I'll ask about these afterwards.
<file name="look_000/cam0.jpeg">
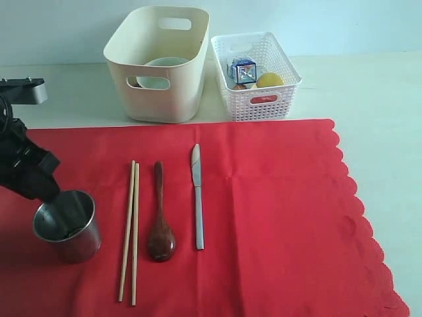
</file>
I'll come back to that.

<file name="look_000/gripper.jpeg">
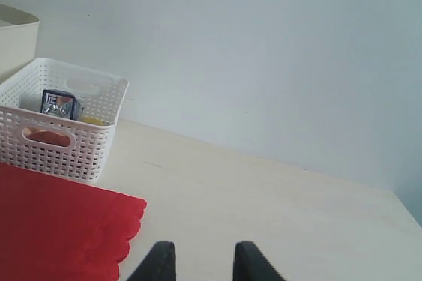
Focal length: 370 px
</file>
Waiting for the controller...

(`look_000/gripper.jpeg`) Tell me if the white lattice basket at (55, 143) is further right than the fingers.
no
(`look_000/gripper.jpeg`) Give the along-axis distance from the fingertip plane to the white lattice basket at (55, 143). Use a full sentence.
Measured along the approach axis, the fingertips are short of the white lattice basket at (55, 143) by 0.33 m.
